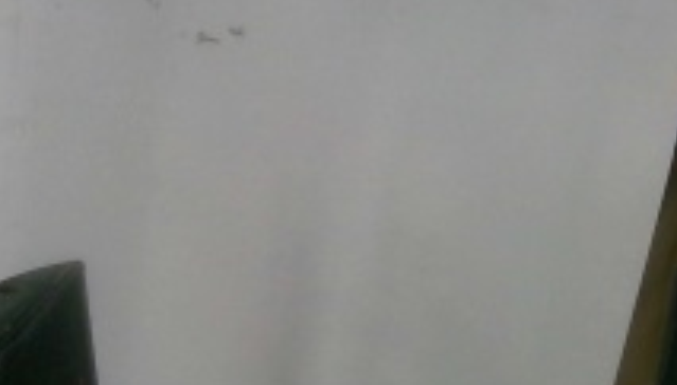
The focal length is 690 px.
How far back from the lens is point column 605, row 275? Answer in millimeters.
about 248 mm
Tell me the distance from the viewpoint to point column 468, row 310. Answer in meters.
about 0.245 m
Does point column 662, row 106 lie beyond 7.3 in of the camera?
yes
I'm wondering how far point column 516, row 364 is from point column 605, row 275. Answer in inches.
about 1.8 in
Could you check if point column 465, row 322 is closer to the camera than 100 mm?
no
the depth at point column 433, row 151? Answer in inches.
about 9.4 in
